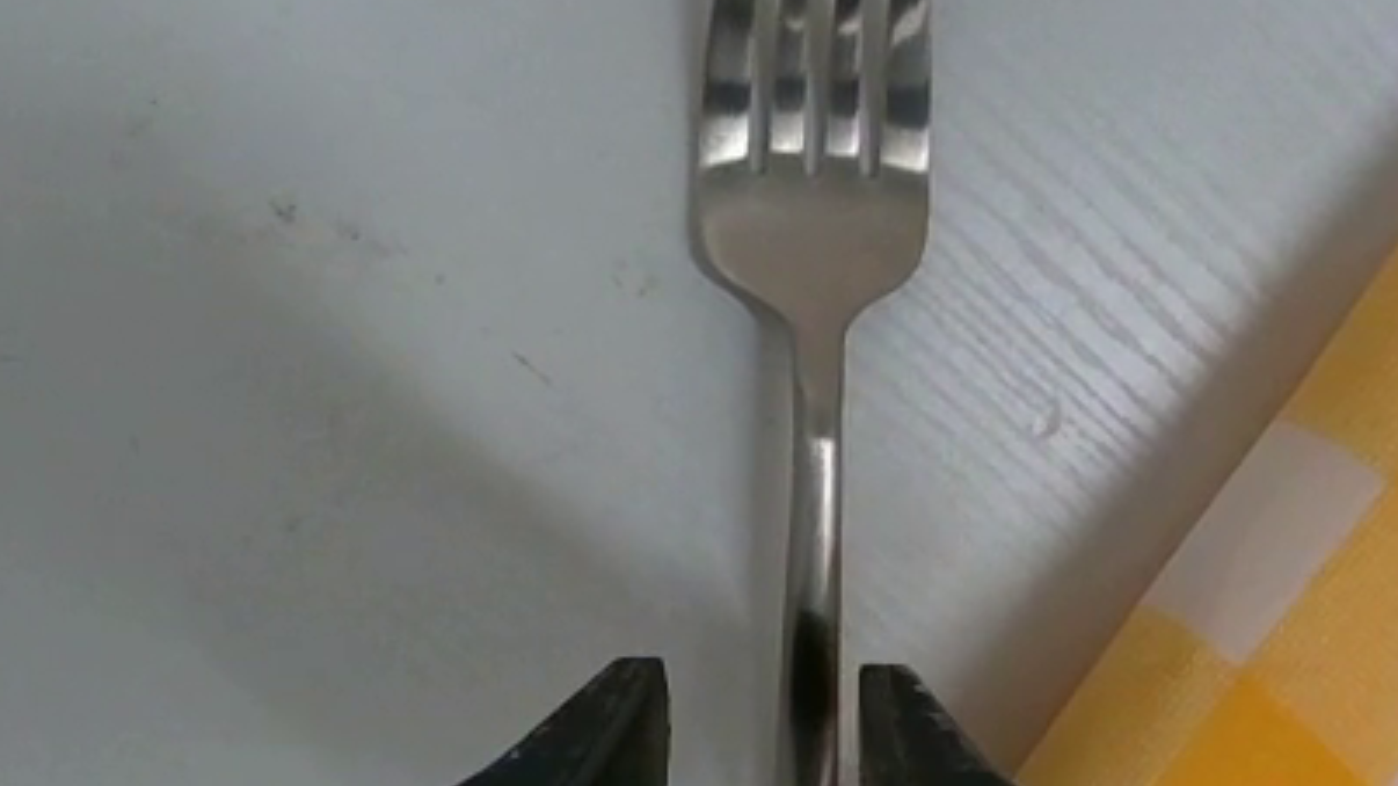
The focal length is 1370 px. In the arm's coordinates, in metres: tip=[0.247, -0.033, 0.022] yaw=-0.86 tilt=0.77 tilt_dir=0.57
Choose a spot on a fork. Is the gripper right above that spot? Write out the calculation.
Fork: at (818, 210)
Where the gripper would land: (770, 667)
Gap right in the image ≈ 0.007 m
Gap up in the image ≈ 0.052 m
Image right, in the arm's axes = (cos(yaw), sin(yaw)) = (cos(-0.86), sin(-0.86)) = (0.652, -0.758)
Image up, in the arm's axes = (-sin(yaw), cos(yaw)) = (0.758, 0.652)
Move = gap right · image right + gap up · image up = 0.007 · (0.652, -0.758) + 0.052 · (0.758, 0.652) = (0.044, 0.029) m
New position = tip + move = (0.247, -0.033) + (0.044, 0.029) = (0.291, -0.004) m
Distance to move = √(0.044² + 0.029²) = 0.053 m
Lined up (within 0.02 m)? 0.053 ≥ 0.02, so no
